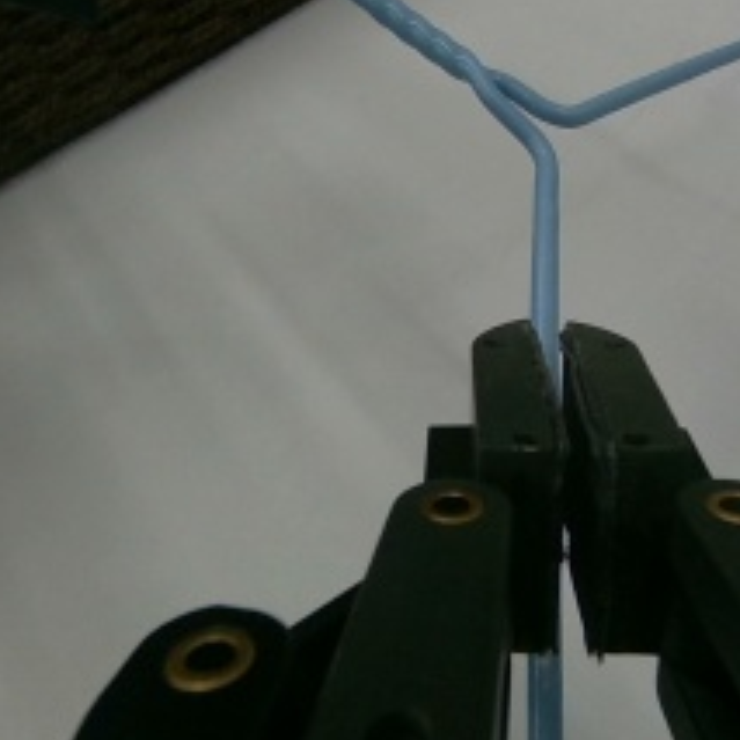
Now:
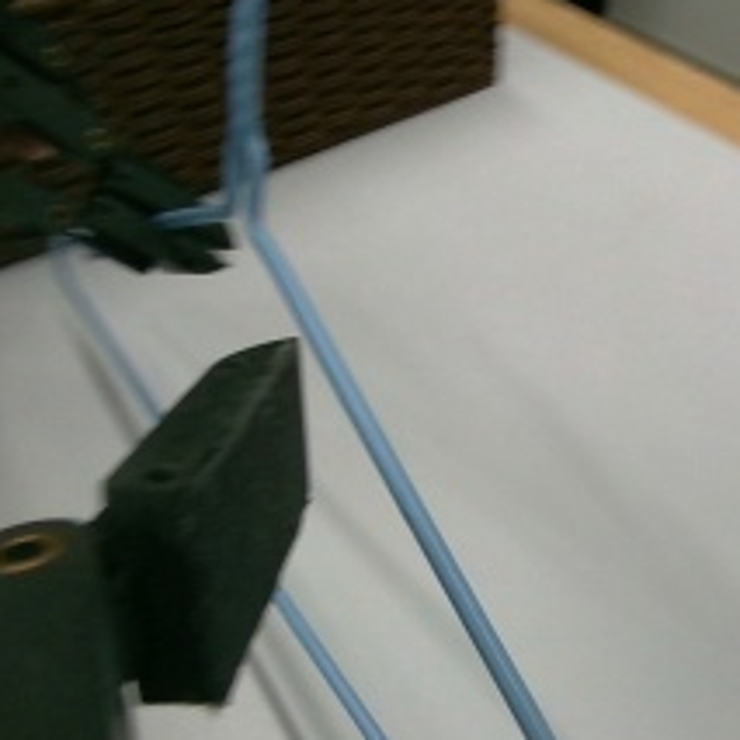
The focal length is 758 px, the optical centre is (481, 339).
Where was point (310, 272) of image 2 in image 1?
[211, 225]
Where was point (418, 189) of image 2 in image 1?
[356, 78]
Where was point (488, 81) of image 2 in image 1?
out of view
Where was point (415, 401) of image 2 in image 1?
[340, 410]
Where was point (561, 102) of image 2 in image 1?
out of view
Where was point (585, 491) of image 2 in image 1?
hidden
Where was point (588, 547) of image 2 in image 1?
hidden
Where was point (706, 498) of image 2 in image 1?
out of view
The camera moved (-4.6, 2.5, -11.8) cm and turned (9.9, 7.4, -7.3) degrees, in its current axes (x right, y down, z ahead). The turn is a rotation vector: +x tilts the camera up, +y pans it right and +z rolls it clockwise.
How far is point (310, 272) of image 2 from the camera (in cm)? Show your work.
Same point in image 1: (211, 225)
Lens distortion: small
Corrected for the turn = (211, 225) rotated by (-9.9, -7.4, 7.3) degrees = (109, 313)
Parallax in x = 109 - 310 = -201 px
Pixels from centre = 109 - 481 = -372 px
Depth = (focal length · move right - pixels from centre · move ahead) / parallax = (758 · (-4.6) - (-372) · (-11.8)) / (-201) = (-3486.8 - 4389.6) / (-201) = -7876.4 / (-201) = 39.2 cm
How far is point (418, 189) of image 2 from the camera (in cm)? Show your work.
Same point in image 1: (356, 78)
Lens distortion: small
Corrected for the turn = (356, 78) rotated by (-9.9, -7.4, 7.3) degrees = (287, 193)
Parallax in x = 287 - 418 = -131 px
Pixels from centre = 287 - 481 = -194 px
Depth = (focal length · move right - pixels from centre · move ahead) / parallax = (758 · (-4.6) - (-194) · (-11.8)) / (-131) = (-3486.8 - 2289.2) / (-131) = -5776 / (-131) = 44.1 cm
